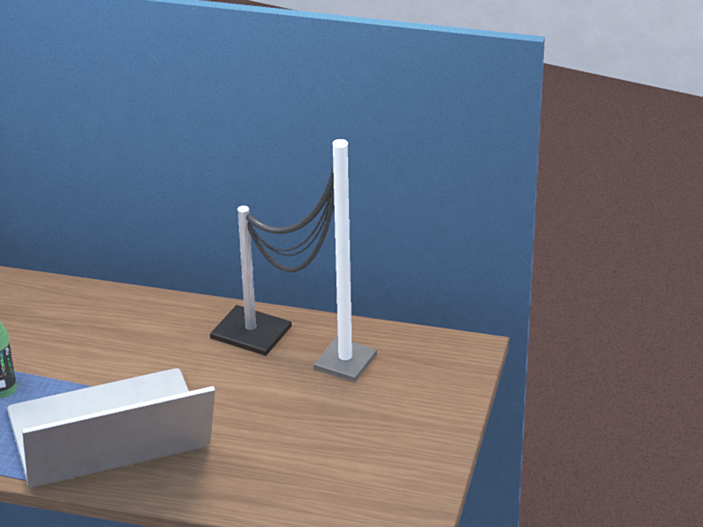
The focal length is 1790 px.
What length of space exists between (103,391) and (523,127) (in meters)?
0.86

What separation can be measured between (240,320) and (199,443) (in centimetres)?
34.1

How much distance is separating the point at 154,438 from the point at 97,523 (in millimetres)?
1189

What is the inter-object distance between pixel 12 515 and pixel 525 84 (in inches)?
66.73

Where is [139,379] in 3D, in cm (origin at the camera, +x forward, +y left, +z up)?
(309.3, 36.7, -20.0)

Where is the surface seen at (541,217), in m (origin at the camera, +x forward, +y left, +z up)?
(5.088, -0.541, 0.131)

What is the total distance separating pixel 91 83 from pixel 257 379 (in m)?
0.65

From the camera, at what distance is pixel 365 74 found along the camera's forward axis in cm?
314.8

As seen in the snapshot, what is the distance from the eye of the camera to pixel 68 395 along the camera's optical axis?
3.06m

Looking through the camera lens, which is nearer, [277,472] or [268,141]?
[277,472]

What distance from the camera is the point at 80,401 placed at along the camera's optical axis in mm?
3047

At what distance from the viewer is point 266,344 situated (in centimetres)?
316.3

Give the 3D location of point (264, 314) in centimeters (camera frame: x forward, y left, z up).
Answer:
(323.5, 15.6, -9.1)

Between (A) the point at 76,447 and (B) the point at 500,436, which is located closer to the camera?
(A) the point at 76,447

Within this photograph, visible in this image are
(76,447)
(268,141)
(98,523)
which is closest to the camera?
(76,447)

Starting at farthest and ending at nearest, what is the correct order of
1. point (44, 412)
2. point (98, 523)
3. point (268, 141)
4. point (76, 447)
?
1. point (98, 523)
2. point (268, 141)
3. point (44, 412)
4. point (76, 447)

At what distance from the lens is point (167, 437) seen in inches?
113.92

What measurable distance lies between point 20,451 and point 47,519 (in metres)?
1.13

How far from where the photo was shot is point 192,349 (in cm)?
318.0

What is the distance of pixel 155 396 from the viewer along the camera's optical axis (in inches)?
120.26

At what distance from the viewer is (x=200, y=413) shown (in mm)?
2856

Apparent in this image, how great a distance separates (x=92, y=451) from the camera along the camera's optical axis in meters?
2.85
